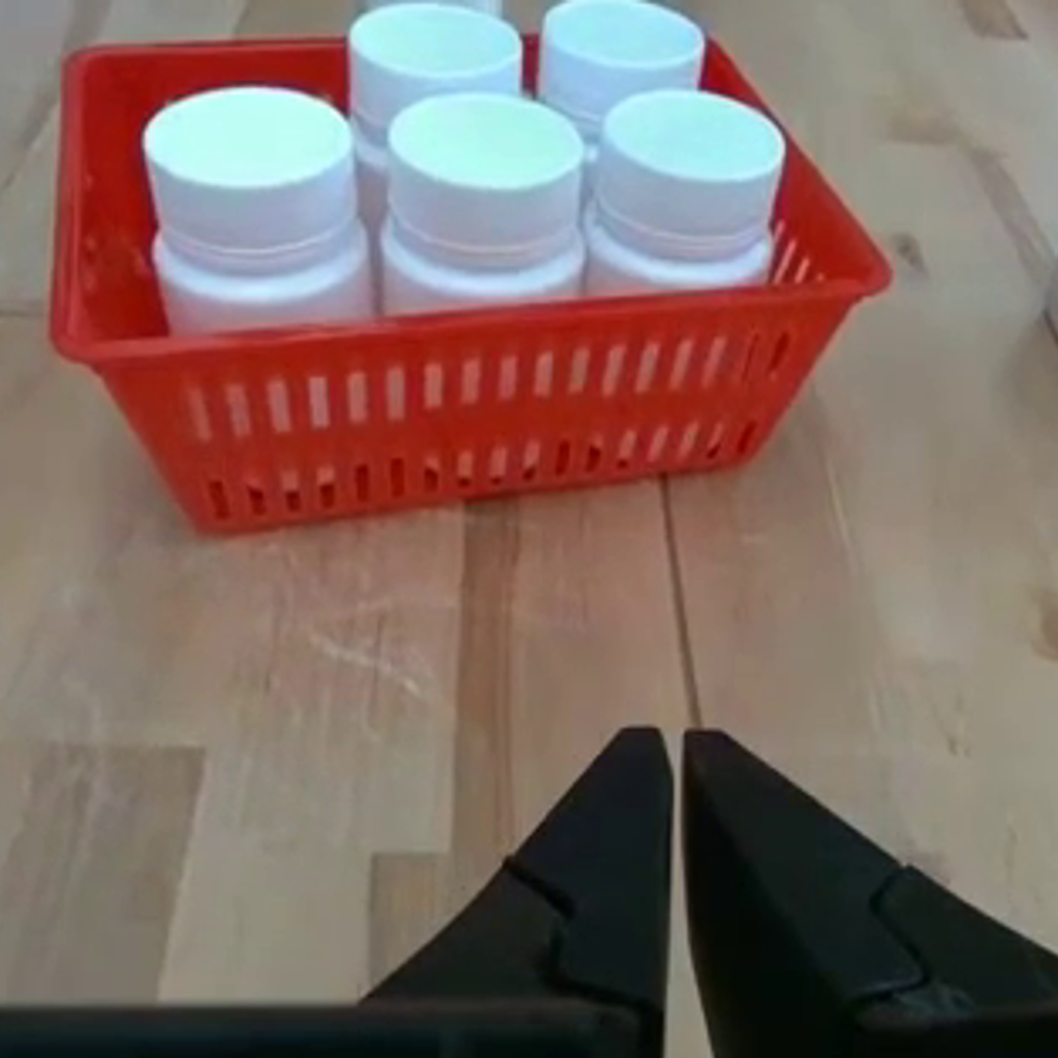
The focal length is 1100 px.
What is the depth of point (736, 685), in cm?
21.8
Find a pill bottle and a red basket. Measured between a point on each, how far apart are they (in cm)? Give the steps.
Pill bottle: pixel (257, 251), depth ≈ 19.3 cm
Red basket: pixel (311, 422), depth ≈ 20.6 cm
Offset in the image plane ≈ 2.9 cm
Depth offset = 20.6 - 19.3 = 1.3 cm
Straight-line distance = sqrt(offset in the image plane^2 + depth offset^2) = sqrt(2.9^2 + 1.3^2) = 3.2 cm
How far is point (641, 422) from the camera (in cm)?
23.0
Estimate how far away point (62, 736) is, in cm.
19.5
